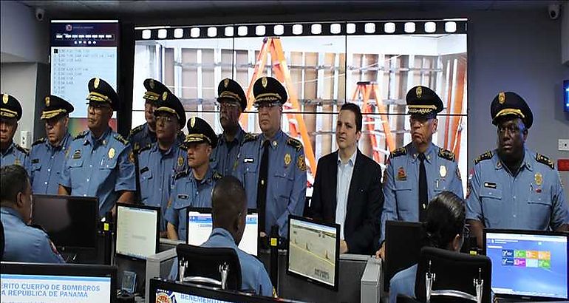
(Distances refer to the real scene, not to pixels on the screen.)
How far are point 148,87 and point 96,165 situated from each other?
3.22 feet

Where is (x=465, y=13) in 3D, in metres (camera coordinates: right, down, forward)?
(1.49, -1.13, 4.55)

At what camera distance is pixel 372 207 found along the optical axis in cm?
283

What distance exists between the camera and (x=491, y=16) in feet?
15.2

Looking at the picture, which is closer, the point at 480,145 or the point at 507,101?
the point at 507,101

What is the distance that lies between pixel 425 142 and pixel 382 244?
27.5 inches

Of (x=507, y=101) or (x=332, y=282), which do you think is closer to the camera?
(x=332, y=282)

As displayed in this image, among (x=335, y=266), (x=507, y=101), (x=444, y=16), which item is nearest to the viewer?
(x=335, y=266)

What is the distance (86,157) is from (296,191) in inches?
54.3

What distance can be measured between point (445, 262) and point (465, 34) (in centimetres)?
325

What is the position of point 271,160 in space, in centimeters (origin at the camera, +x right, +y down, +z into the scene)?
(-8, 5, 330)

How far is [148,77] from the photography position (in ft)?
16.6

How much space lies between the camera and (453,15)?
4.50 meters

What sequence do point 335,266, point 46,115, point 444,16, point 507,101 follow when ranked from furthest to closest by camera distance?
point 444,16, point 46,115, point 507,101, point 335,266

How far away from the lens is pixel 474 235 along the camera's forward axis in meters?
2.48

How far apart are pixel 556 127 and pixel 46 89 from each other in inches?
179

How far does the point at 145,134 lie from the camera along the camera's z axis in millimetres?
3975

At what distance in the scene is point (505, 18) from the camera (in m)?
4.61

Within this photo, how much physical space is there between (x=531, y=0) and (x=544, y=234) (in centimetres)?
286

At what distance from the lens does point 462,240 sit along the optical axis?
179 centimetres

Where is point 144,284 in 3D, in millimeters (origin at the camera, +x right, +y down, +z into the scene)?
(-633, 600, 2514)

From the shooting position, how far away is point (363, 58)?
4.60 meters

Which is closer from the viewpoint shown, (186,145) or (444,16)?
(186,145)
